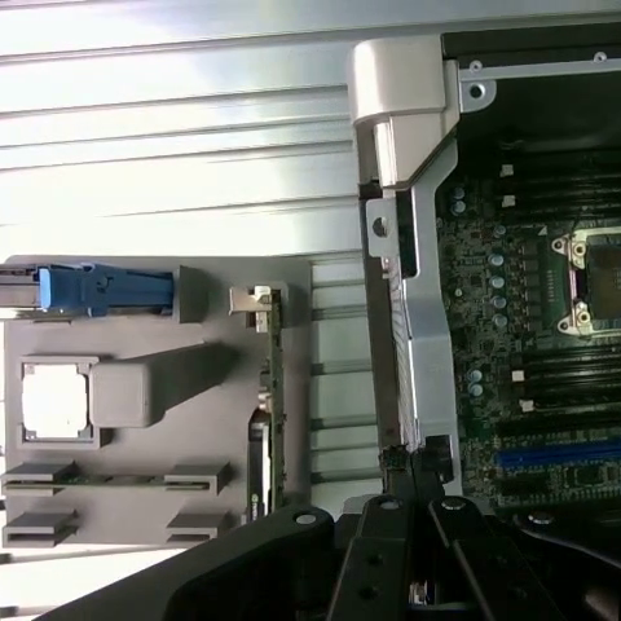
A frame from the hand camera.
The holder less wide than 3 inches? Yes
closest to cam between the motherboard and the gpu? The gpu is nearer the lens.
